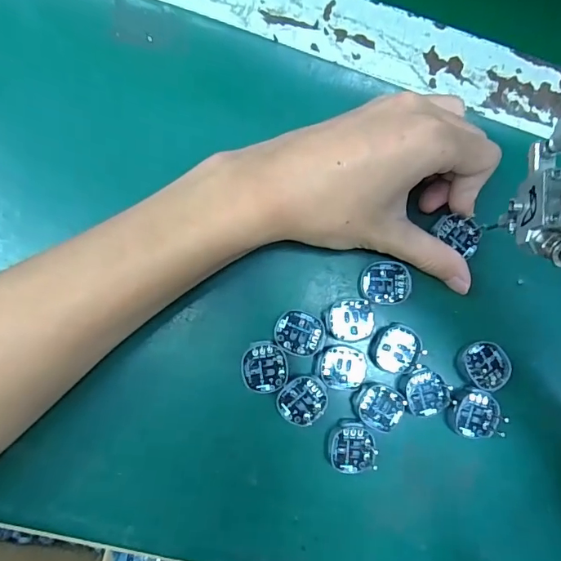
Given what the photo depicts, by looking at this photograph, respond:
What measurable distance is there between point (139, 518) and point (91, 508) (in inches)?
0.97

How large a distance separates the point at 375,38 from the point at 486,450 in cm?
25.5

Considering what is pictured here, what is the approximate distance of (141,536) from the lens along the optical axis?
0.810 feet

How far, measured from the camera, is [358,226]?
23.1 cm

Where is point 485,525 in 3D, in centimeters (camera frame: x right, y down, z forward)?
(12.1, 14.5, 25.2)

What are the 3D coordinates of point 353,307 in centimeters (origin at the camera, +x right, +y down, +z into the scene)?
(4.2, 1.6, 25.7)

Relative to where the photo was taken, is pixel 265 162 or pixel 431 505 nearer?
pixel 265 162

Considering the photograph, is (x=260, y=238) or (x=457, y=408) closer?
(x=260, y=238)

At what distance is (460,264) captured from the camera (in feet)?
0.824

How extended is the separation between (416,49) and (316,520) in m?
0.285

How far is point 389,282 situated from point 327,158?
81 millimetres

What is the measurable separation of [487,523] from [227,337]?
0.188 metres

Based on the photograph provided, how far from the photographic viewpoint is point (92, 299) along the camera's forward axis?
205 millimetres

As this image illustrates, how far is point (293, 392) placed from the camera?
251 mm

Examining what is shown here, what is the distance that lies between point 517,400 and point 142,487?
0.221 m

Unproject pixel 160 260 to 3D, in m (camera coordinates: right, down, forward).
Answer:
(-0.052, -0.008, 0.212)

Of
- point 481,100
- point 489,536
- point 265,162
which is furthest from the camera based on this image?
point 481,100

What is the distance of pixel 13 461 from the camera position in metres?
0.250

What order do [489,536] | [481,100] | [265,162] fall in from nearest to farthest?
[265,162] → [489,536] → [481,100]

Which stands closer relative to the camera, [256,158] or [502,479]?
[256,158]

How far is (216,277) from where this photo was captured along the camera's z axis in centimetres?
25.0

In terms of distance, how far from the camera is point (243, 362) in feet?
0.823

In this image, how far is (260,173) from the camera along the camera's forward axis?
0.728 feet
